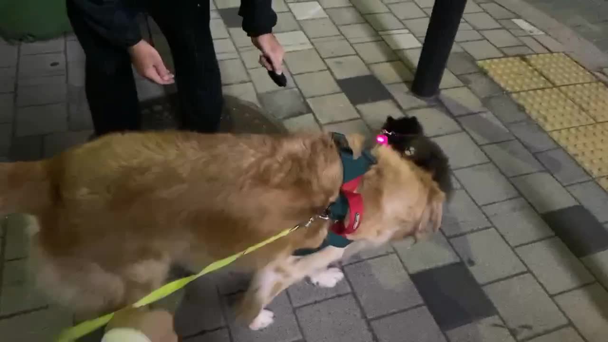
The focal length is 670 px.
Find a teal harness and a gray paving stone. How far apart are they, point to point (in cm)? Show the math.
Teal harness: at (344, 197), depth ~ 156.1 cm
Gray paving stone: at (453, 296), depth ~ 195.5 cm
Offset in the image plane ~ 45.6 cm
Depth offset = 195.5 - 156.1 = 39.4 cm
Total distance = sqrt(offset in the image plane**2 + depth offset**2) = sqrt(45.6**2 + 39.4**2) = 60.3 cm
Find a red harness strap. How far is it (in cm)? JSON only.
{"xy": [352, 208], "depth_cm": 153.9}
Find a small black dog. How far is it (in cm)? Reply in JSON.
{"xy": [419, 149], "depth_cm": 175.4}
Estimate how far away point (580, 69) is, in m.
2.88
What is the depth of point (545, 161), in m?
2.40
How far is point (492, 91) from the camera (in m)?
2.69
